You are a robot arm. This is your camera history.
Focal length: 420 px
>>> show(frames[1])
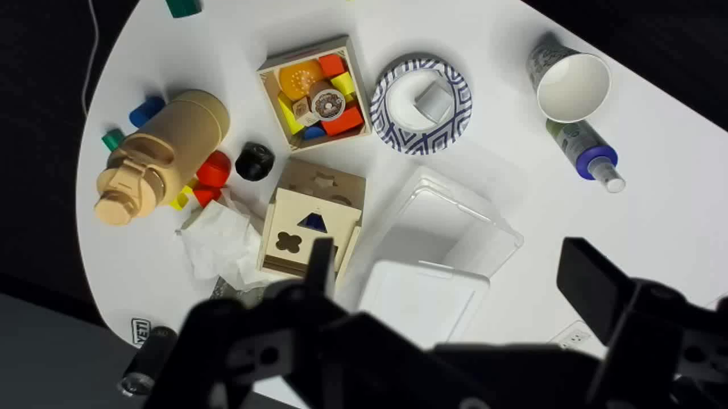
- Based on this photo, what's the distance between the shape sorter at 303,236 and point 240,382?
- about 54.2cm
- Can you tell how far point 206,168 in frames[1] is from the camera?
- about 68.4cm
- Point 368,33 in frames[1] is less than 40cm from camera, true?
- nope
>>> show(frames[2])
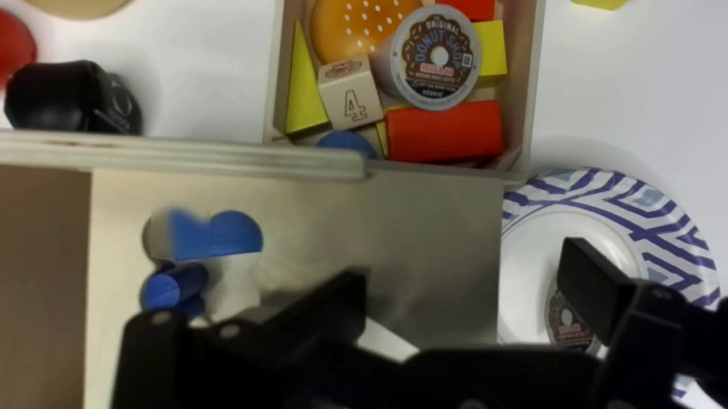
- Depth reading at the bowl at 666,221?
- about 23.1cm
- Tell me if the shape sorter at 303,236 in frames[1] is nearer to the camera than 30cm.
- nope
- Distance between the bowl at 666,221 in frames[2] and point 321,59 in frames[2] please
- about 21.1cm
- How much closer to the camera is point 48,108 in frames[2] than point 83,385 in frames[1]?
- 160.9cm
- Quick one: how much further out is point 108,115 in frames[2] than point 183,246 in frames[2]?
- about 9.1cm
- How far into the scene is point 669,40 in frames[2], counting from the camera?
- about 26.0cm
